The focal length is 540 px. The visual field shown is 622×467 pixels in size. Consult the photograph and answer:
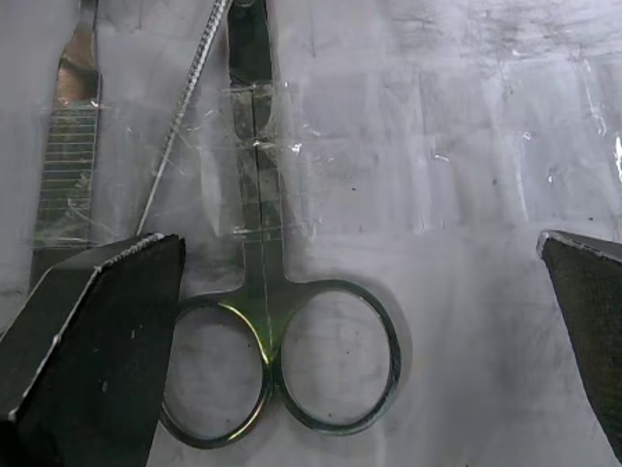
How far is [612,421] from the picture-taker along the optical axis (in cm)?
8.1

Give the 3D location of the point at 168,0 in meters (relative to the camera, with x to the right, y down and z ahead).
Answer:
(-0.032, -0.052, 0.120)

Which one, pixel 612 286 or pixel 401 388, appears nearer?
pixel 612 286

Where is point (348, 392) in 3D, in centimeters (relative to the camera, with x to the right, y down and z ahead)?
(0.7, 2.9, 10.0)

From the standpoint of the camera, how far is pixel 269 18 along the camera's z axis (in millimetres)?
119

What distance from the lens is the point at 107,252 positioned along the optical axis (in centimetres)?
8.1

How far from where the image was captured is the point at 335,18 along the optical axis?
0.119 meters

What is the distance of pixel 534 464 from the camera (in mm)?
98

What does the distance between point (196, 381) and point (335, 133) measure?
0.056 meters

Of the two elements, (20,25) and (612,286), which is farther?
(20,25)

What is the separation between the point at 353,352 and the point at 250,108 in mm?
54

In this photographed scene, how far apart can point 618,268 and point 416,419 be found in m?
0.044

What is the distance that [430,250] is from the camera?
106 mm

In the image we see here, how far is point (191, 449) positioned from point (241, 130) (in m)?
0.062

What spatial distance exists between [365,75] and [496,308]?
5.5 cm

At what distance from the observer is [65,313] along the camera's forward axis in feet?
0.207

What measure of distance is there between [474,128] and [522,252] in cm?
2.7

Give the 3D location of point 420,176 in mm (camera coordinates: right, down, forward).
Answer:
(22, -12, 110)

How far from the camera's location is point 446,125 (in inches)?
4.44

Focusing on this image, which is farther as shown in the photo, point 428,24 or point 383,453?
point 428,24

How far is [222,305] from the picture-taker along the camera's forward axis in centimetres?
10.4
